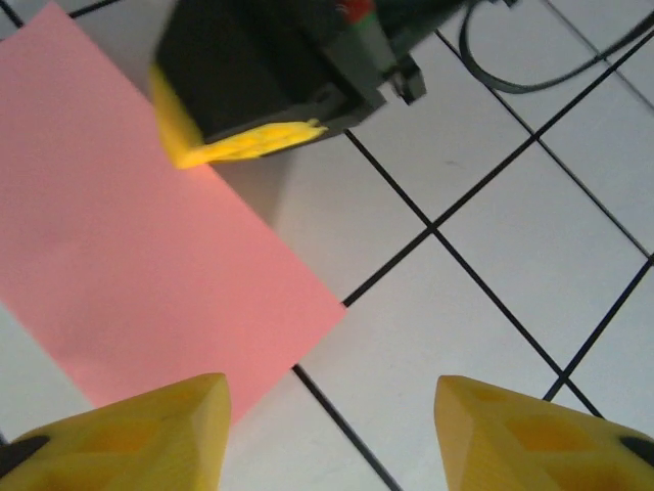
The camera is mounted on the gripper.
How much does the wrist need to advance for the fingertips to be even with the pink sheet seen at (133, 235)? Approximately 0.085 metres.
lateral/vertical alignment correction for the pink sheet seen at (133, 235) 0.083 metres left / 0.001 metres up.
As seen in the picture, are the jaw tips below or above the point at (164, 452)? Above.
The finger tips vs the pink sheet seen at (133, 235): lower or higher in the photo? Lower.
